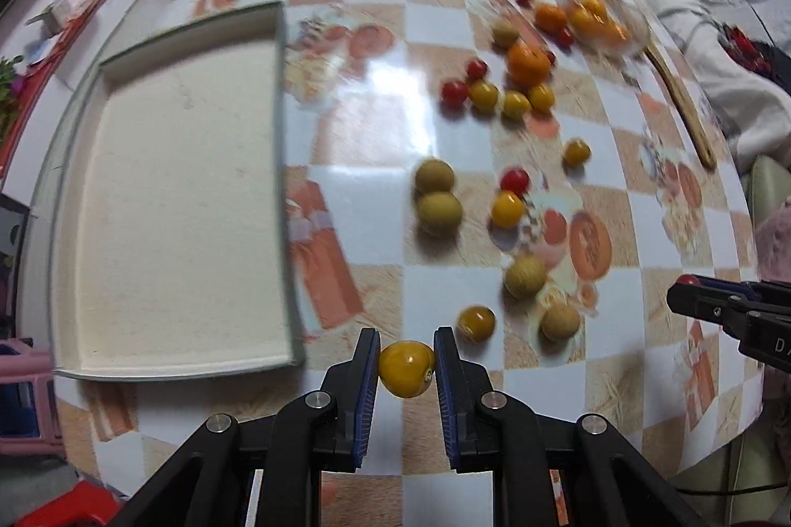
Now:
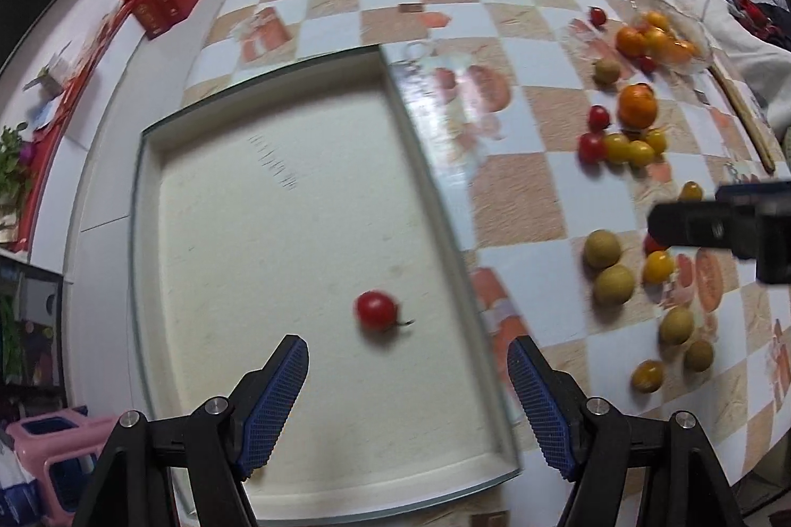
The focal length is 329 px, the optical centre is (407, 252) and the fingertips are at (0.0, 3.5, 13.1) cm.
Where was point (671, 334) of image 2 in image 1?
[514, 284]
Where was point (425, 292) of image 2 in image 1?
[255, 197]
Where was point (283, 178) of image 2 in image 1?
[185, 104]
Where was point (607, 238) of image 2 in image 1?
[441, 167]
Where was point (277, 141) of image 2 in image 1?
[190, 76]
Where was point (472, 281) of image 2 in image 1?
[290, 191]
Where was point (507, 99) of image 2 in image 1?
[387, 51]
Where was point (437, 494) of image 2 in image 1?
[227, 369]
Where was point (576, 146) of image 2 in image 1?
[440, 91]
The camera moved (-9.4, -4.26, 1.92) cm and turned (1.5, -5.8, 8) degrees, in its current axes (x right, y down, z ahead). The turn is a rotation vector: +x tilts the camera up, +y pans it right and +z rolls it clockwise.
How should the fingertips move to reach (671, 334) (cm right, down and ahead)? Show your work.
Match in image 1: (514, 284)
Lens distortion: too large to triangulate
Depth ≈ 16.3 cm
Right of the camera ≈ 17.8 cm
Down from the camera ≈ 5.5 cm
From the fingertips = (right, down, depth) - fingertips = (17.8, 5.5, 16.3) - (0.0, 3.5, 13.1) = (17.8, 2.0, 3.2) cm
Would closing now pinch that exact spot? no
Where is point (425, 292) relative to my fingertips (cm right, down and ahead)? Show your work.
Match in image 1: (255, 197)
Lens distortion: too large to triangulate
Depth ≈ 19.1 cm
Right of the camera = (x - centre x) × depth / focal length = (425 - 407) × 19.1 / 329 = 1.0 cm
Down from the camera = (y - centre y) × depth / focal length = (292 - 252) × 19.1 / 329 = 2.3 cm
From the fingertips = (right, down, depth) - fingertips = (1.0, 2.3, 19.1) - (0.0, 3.5, 13.1) = (1.0, -1.2, 6.0) cm
Would closing now pinch that exact spot? no
